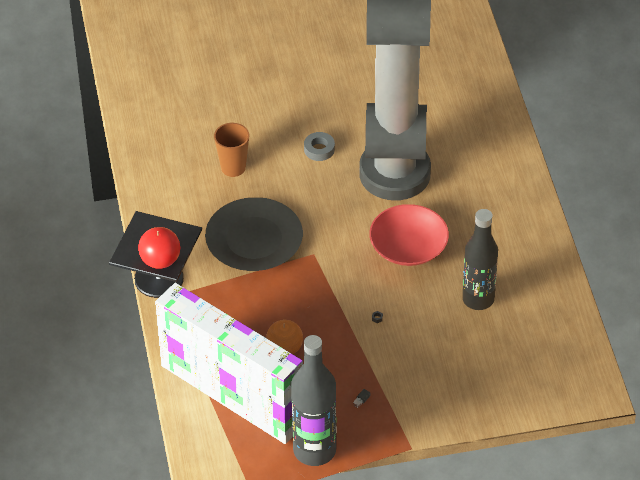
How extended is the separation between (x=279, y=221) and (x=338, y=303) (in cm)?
22.5

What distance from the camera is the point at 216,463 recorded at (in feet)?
13.490

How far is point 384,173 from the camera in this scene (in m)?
4.500

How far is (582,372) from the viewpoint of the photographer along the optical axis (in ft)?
13.897

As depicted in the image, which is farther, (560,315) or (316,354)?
(560,315)

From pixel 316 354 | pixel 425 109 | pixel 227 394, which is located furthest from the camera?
pixel 425 109

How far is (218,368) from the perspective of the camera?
4.118 m

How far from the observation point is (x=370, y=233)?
173.69 inches

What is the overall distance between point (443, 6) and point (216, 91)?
0.522 metres

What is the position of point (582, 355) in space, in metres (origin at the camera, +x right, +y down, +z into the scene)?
(0.476, 0.210, 4.261)

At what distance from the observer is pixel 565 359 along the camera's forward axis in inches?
167.54

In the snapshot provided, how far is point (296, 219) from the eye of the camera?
4461mm

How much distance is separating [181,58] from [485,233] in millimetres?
890

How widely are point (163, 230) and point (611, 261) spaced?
1692 millimetres

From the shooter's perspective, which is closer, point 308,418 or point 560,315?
point 308,418

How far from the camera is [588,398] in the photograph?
4.198 m

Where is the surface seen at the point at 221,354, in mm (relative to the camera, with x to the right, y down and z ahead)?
(-171, 199, 4079)
